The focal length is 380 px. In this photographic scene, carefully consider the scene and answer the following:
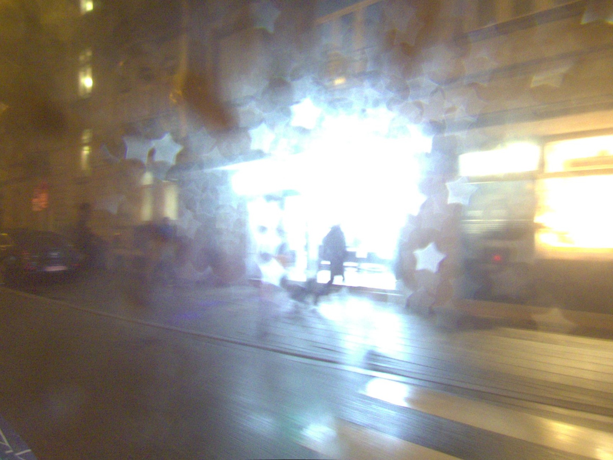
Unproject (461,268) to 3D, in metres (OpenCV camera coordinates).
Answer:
(2.82, 0.68, 7.04)

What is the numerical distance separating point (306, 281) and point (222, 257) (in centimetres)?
429

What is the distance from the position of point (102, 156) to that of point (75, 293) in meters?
6.94

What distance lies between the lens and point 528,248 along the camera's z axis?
650 centimetres

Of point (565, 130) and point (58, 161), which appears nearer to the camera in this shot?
point (565, 130)

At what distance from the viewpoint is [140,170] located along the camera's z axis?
537 inches

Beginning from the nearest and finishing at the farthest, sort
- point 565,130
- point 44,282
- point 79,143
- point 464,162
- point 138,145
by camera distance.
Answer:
point 565,130
point 464,162
point 44,282
point 138,145
point 79,143

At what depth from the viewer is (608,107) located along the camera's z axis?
17.0ft

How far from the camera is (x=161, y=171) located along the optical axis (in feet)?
34.4

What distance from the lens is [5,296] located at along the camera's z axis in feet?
28.9

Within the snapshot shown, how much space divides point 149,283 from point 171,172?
302 cm

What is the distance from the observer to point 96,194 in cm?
1518

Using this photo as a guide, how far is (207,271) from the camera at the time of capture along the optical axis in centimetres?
1178

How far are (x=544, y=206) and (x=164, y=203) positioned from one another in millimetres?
11143

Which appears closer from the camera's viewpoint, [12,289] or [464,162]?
[464,162]

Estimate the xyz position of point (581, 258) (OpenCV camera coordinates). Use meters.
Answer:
(4.26, 0.44, 6.07)

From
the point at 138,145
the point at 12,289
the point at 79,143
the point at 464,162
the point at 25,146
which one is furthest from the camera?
the point at 25,146

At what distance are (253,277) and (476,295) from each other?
5611 mm

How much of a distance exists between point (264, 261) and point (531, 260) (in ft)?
21.4

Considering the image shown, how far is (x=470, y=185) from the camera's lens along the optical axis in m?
7.03

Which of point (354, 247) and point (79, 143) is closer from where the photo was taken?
point (354, 247)

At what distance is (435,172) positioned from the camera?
24.1 ft

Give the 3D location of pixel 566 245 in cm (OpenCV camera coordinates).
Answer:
(457, 26, 688)
